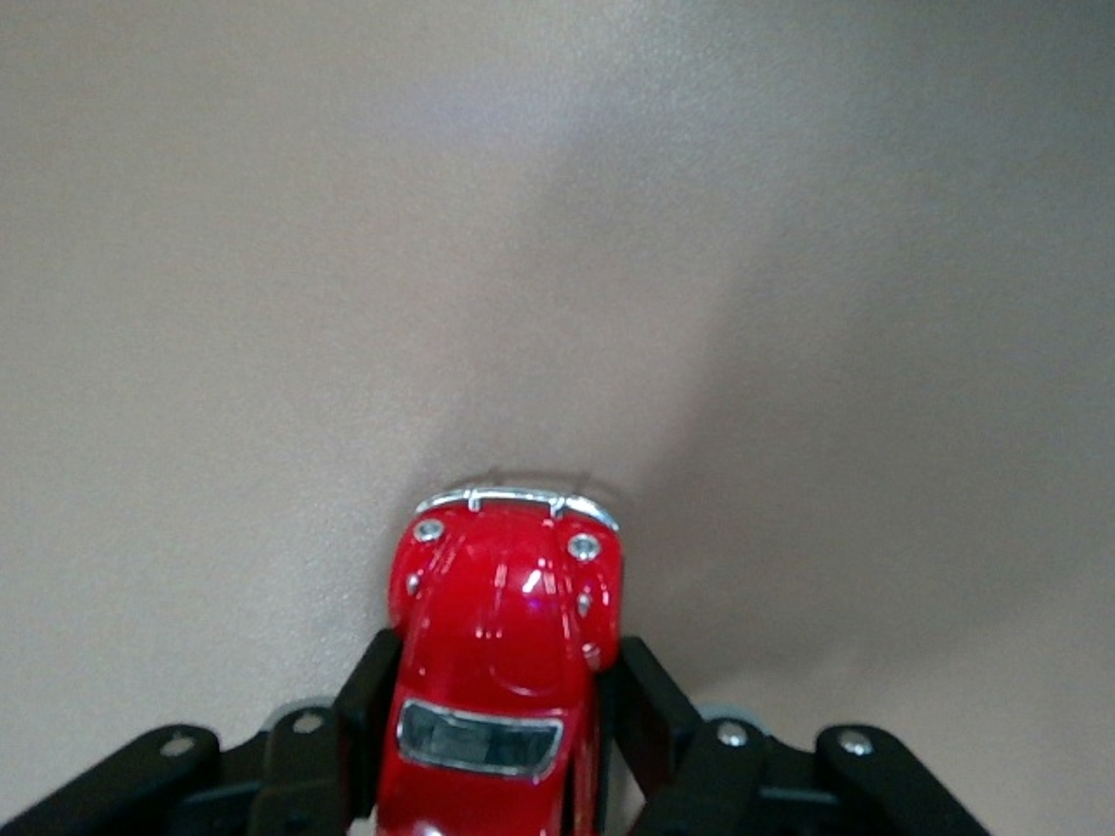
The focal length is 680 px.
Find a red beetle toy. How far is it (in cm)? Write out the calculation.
Pixel: (506, 573)
Opposite edges: (401, 659), (603, 669)
Size in pixels = √((603 − 401)² + (669 − 659)²) = 202 px
Physical size ≈ 3.8 cm
Depth = focal length × physical size / size in pixels = 680 × 3.8 / 202 = 12.8 cm
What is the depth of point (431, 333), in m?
0.151
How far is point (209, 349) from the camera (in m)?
0.156
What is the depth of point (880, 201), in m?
0.141
